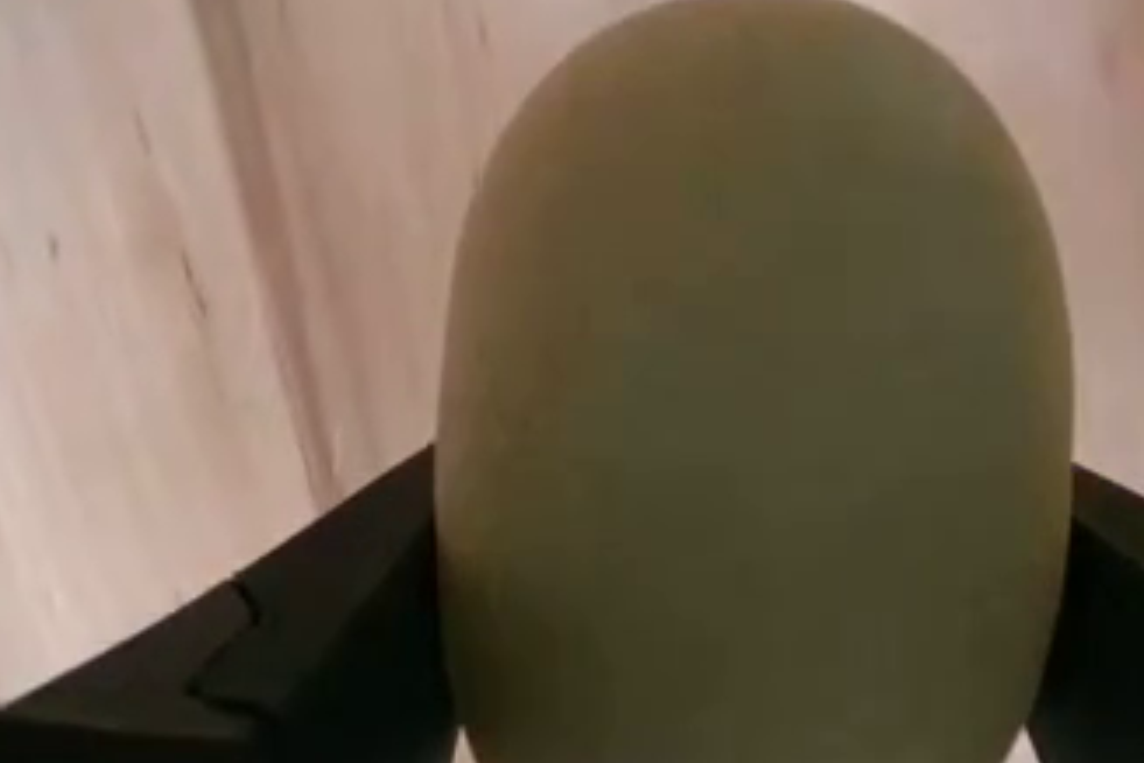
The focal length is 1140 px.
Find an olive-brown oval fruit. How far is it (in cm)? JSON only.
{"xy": [757, 411], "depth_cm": 7.4}
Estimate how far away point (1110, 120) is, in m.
0.154
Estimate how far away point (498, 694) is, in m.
0.079
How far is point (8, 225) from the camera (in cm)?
15.5
